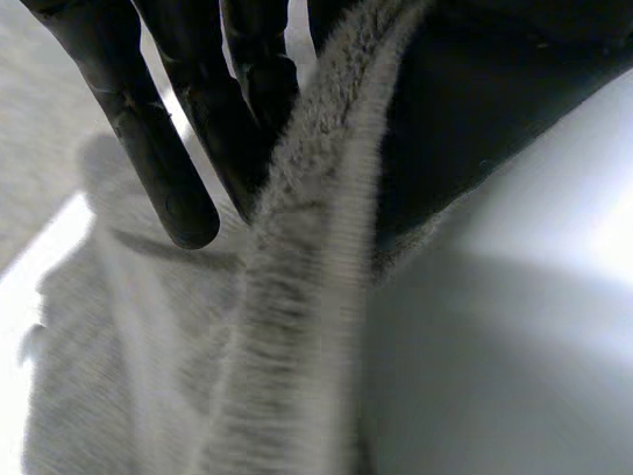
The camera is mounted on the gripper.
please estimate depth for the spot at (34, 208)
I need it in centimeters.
56.1
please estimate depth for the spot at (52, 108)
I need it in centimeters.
55.2
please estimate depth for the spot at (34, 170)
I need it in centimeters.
55.3
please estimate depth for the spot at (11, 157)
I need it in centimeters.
53.7
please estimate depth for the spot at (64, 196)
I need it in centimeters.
57.7
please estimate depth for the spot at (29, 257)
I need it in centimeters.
52.5
